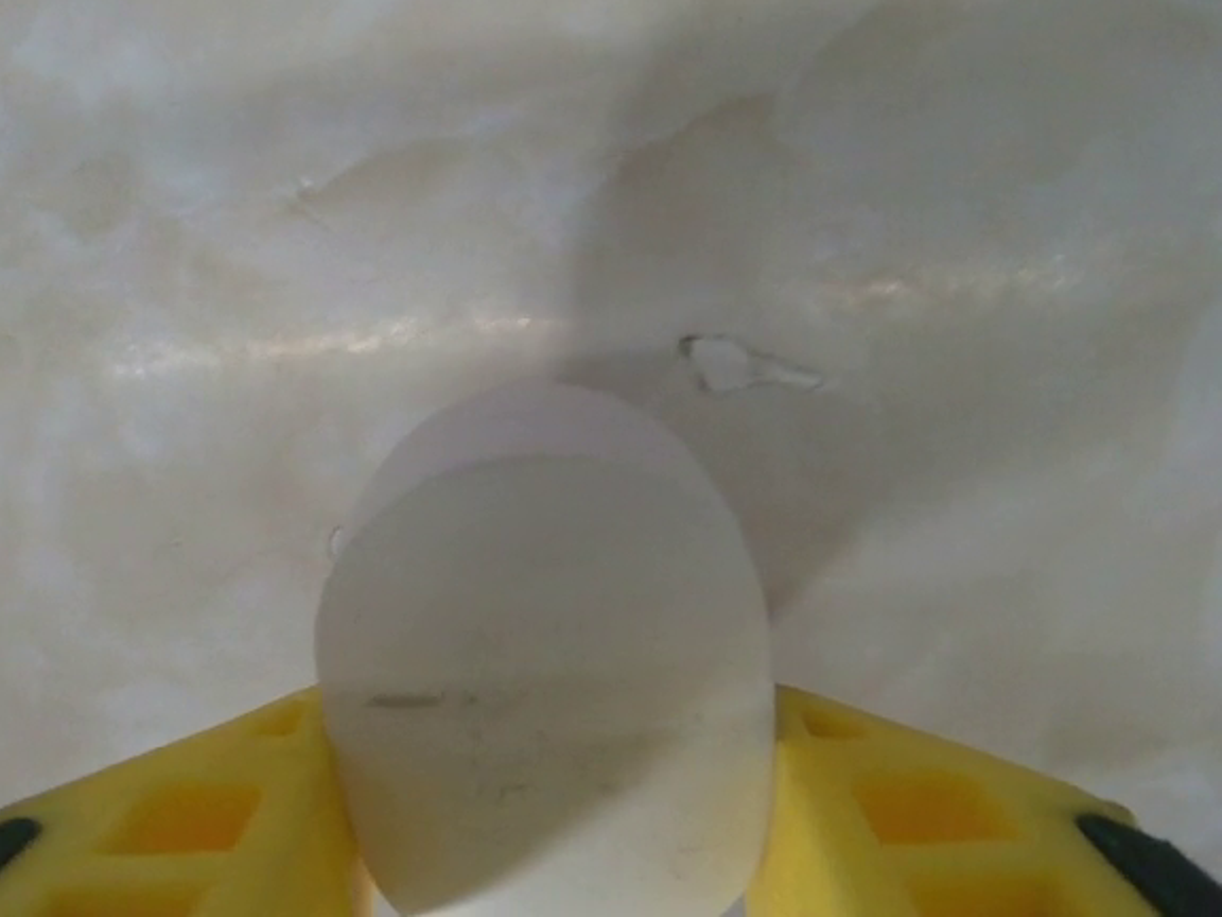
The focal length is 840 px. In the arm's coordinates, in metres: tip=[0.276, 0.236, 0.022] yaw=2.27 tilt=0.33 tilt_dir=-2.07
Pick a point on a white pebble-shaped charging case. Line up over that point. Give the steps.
White pebble-shaped charging case: pixel (544, 684)
Where the gripper would land: (549, 732)
Offset right in the picture ≈ 0.002 m
Offset up in the picture ≈ 0.013 m
Picture right, in the arm's axes = (cos(yaw), sin(yaw)) = (cos(2.27), sin(2.27)) = (-0.644, 0.765)
Picture up, in the arm's axes = (-sin(yaw), cos(yaw)) = (-0.765, -0.644)
Move = offset right * picture right + offset up * picture up = 0.002 * (-0.644, 0.765) + 0.013 * (-0.765, -0.644) = (-0.011, -0.007) m
Goal = tip + move = (0.276, 0.236) + (-0.011, -0.007) = (0.265, 0.229) m
Length of the move = sqrt((-0.011)^2 + (-0.007)^2) = 0.013 m
Lined up before the move (within 0.02 m)? 0.013 < 0.02, so yes
